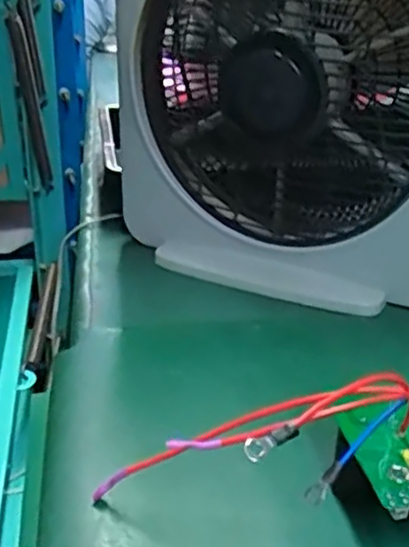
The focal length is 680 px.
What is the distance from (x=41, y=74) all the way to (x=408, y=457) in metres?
0.675

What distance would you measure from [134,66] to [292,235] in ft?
0.769

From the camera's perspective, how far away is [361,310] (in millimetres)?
663

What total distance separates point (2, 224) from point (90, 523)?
701 millimetres

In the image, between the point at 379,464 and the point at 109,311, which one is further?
the point at 109,311

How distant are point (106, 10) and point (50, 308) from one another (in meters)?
1.264

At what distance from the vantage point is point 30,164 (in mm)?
915

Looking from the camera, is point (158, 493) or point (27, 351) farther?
point (27, 351)

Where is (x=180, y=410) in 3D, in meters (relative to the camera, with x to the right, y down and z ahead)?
(-0.018, 0.103, 0.516)

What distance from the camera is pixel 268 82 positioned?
623 millimetres

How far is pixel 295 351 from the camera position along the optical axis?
59.9 cm

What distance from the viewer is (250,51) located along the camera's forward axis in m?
0.626

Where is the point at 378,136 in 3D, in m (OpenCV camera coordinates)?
(0.158, -0.124, 0.603)

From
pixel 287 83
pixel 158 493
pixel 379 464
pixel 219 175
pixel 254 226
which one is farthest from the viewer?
pixel 219 175

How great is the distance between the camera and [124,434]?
0.502 metres

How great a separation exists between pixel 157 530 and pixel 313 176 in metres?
0.381

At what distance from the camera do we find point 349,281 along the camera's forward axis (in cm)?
66.8

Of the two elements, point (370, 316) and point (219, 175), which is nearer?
point (370, 316)

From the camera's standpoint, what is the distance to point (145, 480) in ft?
1.494

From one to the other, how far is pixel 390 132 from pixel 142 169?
27.8 cm

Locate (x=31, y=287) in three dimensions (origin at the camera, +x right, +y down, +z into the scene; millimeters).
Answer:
(-240, 20, 973)

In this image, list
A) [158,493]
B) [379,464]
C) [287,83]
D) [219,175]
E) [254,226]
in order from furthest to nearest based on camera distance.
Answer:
[219,175] > [254,226] > [287,83] > [158,493] > [379,464]

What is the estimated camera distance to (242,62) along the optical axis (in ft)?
2.095
